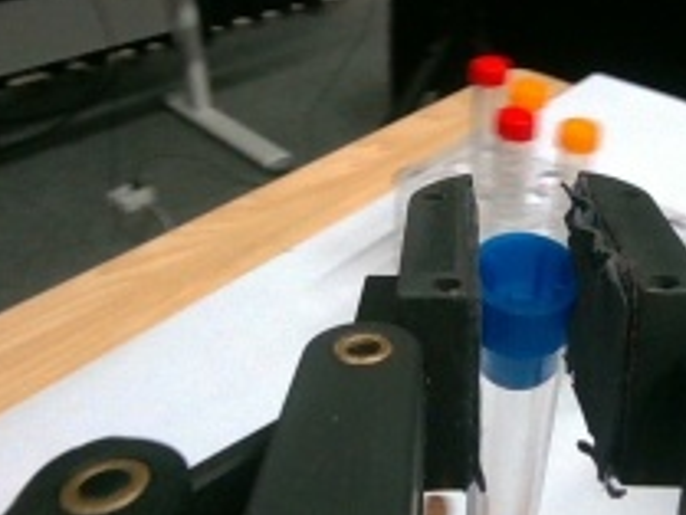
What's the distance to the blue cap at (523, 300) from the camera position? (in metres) Relative to the camera, the blue cap at (523, 300) sits at a depth of 0.092 metres.
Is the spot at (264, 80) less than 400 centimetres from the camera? Yes
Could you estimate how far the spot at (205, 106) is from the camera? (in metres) In camera coordinates, the spot at (205, 106) has a depth of 1.950 metres.
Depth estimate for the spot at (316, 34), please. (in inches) Seen from the camera, the spot at (316, 34) lies at a depth of 98.6 inches.
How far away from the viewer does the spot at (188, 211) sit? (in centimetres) Along the camera's viewing axis, the spot at (188, 211) is 164.7 centimetres out.
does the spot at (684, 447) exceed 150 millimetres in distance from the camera No
